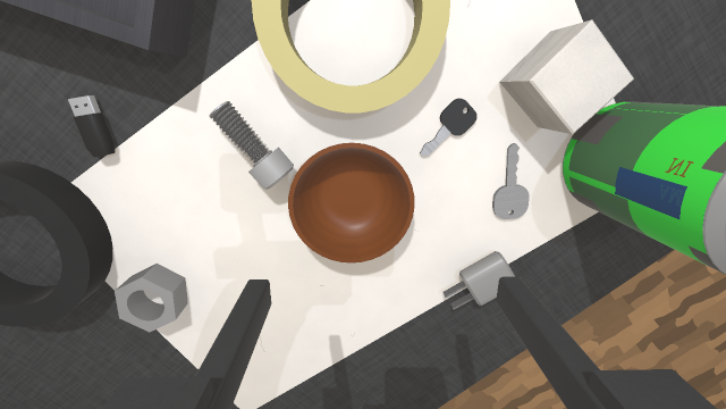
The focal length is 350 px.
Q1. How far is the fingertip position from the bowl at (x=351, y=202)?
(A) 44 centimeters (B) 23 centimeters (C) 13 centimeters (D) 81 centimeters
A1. C

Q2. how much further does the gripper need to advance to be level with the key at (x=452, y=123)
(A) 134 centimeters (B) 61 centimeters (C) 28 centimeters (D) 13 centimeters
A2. D

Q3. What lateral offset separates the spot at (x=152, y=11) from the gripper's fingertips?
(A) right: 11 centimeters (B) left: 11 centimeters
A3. B

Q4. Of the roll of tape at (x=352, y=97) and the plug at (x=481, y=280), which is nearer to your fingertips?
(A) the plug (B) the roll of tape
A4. B

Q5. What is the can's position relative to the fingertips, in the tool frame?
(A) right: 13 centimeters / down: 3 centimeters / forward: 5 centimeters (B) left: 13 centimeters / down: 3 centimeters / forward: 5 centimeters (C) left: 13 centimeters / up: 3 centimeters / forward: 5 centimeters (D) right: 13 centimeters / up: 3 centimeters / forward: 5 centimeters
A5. D

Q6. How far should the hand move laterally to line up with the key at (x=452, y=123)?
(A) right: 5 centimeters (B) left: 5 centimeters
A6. A

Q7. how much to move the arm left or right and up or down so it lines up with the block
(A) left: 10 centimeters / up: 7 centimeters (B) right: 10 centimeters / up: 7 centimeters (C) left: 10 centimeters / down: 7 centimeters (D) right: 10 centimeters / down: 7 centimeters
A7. B

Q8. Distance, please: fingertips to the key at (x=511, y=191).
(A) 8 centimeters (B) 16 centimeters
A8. B

